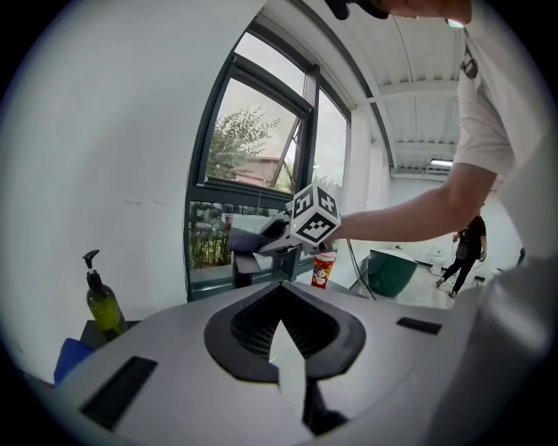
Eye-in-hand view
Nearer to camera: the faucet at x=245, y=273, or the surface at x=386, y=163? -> faucet at x=245, y=273
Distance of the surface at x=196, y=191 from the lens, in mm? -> 534
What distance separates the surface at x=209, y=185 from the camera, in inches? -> 22.2
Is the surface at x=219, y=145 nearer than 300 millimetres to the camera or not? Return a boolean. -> False
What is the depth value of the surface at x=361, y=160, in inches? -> 52.6
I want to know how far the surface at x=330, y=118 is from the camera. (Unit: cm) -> 133.1
